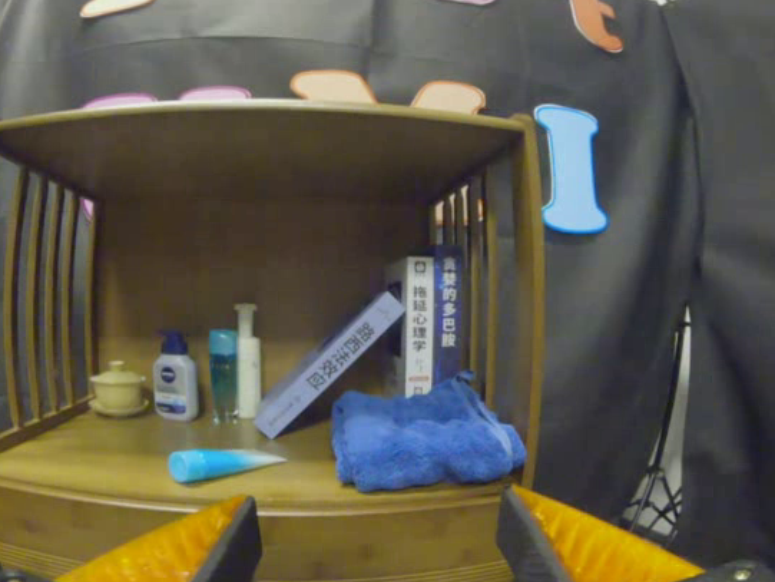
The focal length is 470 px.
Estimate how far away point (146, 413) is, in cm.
61.1
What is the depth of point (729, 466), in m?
0.903
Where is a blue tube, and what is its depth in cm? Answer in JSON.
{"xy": [201, 465], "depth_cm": 37.7}
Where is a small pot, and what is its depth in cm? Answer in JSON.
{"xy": [118, 397], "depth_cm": 56.5}
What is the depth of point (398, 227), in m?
0.738
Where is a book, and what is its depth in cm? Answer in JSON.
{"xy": [341, 350], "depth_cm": 55.8}
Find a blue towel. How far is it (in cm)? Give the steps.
Pixel: (423, 440)
Endpoints: (335, 450), (503, 422)
Apparent size = sqrt((503 - 335)^2 + (450 - 422)^2) = 170 px
Physical size: about 15.5 cm
Depth = focal length * physical size / apparent size = 470 * 15.5 / 170 = 42.9 cm
